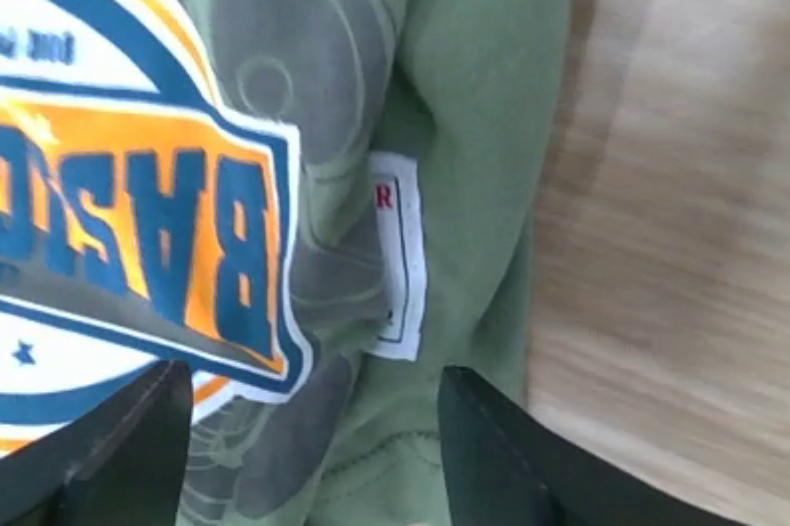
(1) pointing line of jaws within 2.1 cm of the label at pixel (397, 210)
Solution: No
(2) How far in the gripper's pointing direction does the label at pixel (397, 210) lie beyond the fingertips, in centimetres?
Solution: About 1.7 cm
